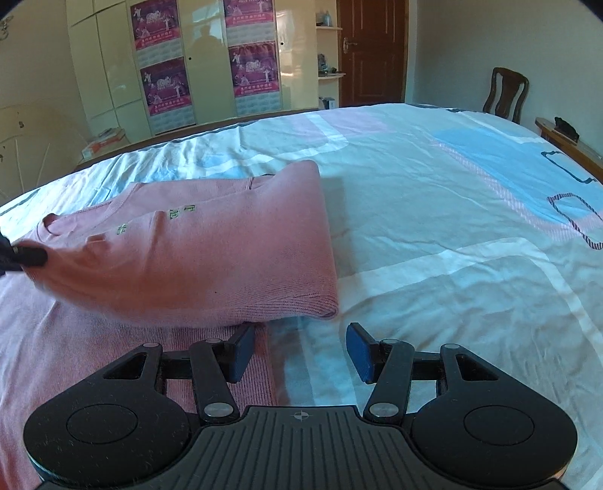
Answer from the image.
Determine whether the surface at <325, 57> is positioned farther from the camera than the surface at <246, 377>.
Answer: yes
Check: the sweater at <211, 256> nearer than 16 in to camera?
Answer: yes
Depth check: which is nearer the camera, the surface at <254, 236> or the surface at <396, 224>?
Answer: the surface at <254, 236>
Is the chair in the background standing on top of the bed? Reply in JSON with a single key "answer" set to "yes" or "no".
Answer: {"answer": "no"}
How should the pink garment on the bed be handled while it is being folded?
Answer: Grip it gently by an edge and move it slowly so the soft knit doesn't stretch or bunch up.
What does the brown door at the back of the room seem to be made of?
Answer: The door seems to be made of wood.
Could you estimate how far the sheet at <433, 211> is from the camera?
Answer: approximately 9.9 in
